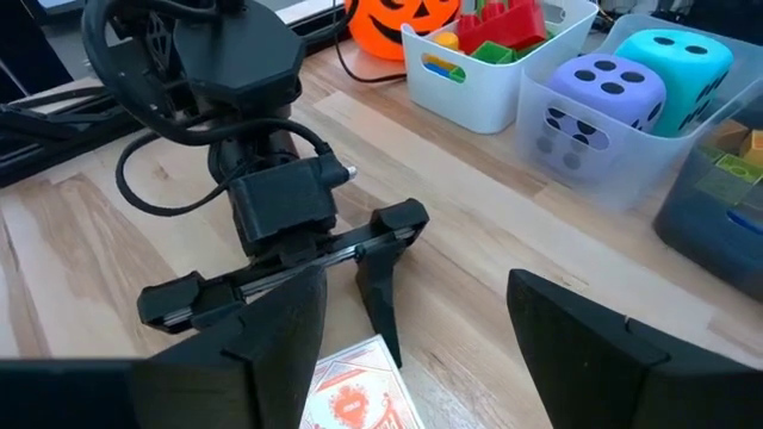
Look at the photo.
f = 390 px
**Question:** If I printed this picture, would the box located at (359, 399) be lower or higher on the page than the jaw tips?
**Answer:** lower

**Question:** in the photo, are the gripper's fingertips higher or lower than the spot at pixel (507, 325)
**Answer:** higher

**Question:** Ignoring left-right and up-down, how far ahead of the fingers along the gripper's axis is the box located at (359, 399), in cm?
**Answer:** 8.4

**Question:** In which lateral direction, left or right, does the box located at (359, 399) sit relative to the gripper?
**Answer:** left

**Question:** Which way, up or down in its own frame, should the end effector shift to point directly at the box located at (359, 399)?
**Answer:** down

